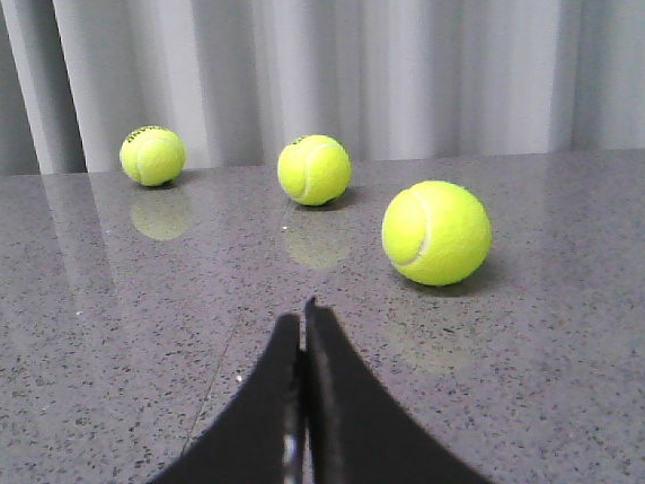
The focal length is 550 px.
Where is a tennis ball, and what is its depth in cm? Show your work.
Pixel: (436, 225)
Edge pixels: (382, 232), (491, 232)
Span in pixels = 491 - 382 = 109 px
Physical span ≈ 6.5 cm
Distance from the camera = focal length × physical span / span in pixels = 550 × 6.5 / 109 = 32.8 cm
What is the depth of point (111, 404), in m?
0.271
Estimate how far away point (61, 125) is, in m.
0.708
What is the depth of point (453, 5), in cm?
61.9
